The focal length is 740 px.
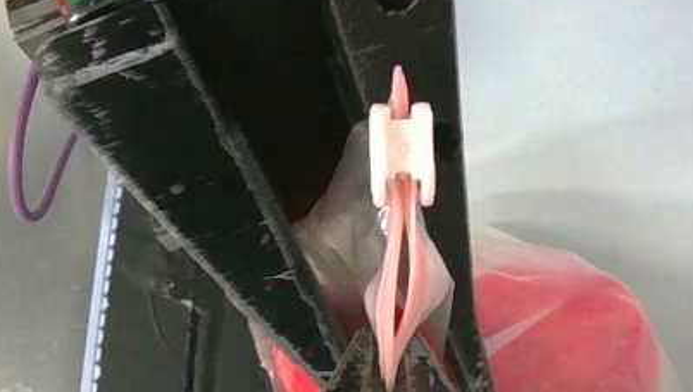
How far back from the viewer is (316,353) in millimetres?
161

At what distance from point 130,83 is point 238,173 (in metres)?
0.024

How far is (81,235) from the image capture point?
497mm

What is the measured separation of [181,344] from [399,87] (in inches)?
14.03

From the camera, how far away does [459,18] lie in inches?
20.07

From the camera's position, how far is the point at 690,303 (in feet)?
1.302

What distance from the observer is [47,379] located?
45.9 cm

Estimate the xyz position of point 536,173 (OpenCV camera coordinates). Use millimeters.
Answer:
(117, -13, 449)

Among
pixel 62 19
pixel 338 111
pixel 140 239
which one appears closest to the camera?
pixel 62 19

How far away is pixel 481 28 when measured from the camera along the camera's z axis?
50.1 centimetres

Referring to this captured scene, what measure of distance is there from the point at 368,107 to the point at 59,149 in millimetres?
446

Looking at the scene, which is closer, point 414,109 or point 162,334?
point 414,109

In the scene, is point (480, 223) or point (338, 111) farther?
point (480, 223)

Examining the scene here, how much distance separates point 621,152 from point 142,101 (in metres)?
0.380

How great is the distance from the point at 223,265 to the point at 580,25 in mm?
406

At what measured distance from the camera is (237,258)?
0.467ft

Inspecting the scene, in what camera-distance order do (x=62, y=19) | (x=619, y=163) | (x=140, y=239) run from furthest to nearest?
(x=140, y=239), (x=619, y=163), (x=62, y=19)

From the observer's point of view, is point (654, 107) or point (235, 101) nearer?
point (235, 101)

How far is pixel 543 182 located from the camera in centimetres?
44.6

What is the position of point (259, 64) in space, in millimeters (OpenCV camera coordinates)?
(-15, -22, 129)

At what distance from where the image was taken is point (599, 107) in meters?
0.458

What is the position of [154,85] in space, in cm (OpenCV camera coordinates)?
(-2.9, -1.7, 11.8)

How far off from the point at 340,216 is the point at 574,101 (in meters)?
0.352
